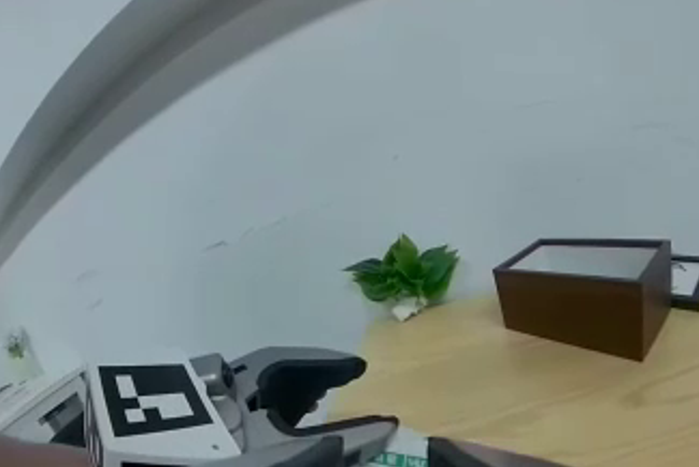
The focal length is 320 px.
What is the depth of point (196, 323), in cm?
81.1
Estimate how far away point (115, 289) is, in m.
0.844
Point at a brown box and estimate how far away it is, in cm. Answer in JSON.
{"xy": [601, 295], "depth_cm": 32.2}
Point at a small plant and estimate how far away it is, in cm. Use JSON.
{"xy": [409, 276], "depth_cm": 59.3}
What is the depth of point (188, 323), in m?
0.818
